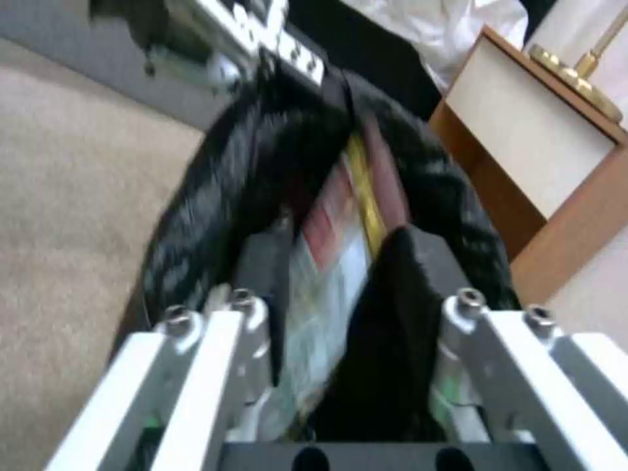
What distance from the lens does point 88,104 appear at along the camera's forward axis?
608mm

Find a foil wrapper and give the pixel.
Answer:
(328,275)

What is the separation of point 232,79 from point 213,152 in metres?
0.04

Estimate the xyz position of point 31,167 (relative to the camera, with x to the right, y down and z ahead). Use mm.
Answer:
(-422, -78, 473)

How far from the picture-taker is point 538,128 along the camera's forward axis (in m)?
0.70

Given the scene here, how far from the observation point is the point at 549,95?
0.69 metres

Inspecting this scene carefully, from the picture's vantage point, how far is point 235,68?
16.8 centimetres

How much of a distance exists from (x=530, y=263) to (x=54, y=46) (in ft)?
3.50

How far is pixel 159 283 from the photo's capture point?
5.03 inches

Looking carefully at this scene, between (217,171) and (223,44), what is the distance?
0.05 m

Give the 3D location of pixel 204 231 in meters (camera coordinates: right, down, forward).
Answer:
(-0.047, -0.002, 0.137)

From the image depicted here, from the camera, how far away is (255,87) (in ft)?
0.51

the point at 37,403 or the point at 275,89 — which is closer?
the point at 275,89

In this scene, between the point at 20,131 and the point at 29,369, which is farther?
the point at 20,131

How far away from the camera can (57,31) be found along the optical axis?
61.3 cm

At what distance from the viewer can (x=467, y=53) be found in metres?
0.91

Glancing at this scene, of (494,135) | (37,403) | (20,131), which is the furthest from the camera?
(494,135)

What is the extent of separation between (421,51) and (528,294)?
0.56 metres
